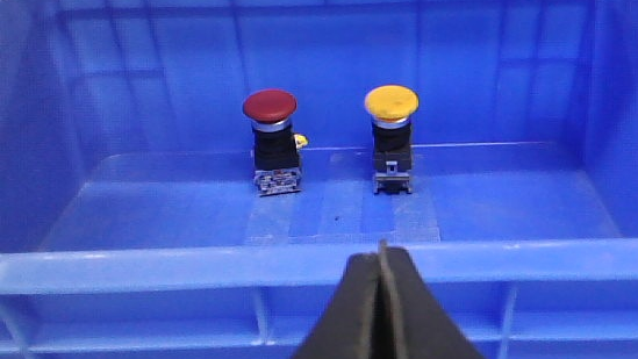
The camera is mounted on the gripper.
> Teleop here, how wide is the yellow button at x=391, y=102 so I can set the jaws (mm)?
About 37 mm
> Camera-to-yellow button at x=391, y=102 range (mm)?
About 394 mm
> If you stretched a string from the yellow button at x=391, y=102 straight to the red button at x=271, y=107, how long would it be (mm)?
About 84 mm
